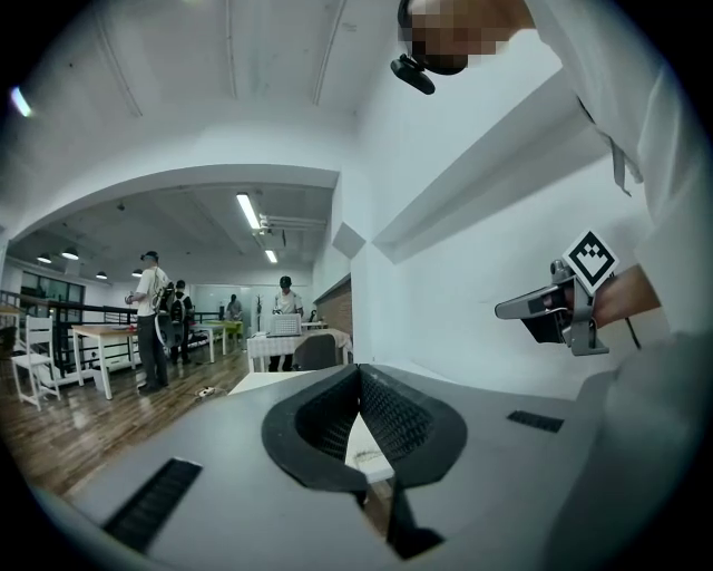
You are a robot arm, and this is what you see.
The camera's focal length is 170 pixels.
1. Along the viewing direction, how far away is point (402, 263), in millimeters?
998
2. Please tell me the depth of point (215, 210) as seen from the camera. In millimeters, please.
3078
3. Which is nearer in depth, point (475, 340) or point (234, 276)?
point (475, 340)
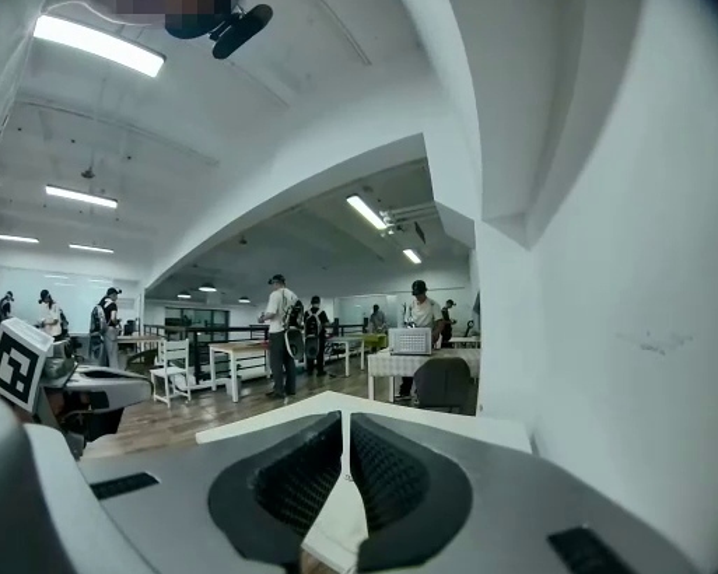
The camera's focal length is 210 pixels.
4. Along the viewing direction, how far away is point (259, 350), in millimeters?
2884
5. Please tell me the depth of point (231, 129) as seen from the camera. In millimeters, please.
2064
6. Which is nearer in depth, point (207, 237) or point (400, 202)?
point (207, 237)
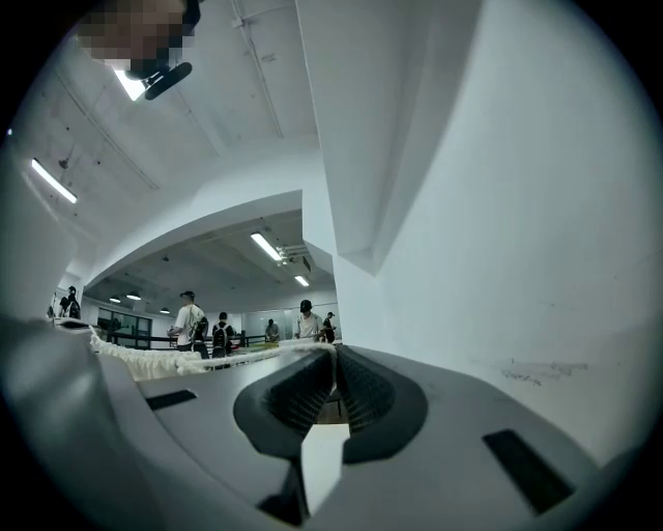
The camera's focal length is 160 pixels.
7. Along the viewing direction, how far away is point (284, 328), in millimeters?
5530
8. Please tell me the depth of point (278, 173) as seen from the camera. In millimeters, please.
1253
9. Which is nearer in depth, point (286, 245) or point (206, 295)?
point (286, 245)
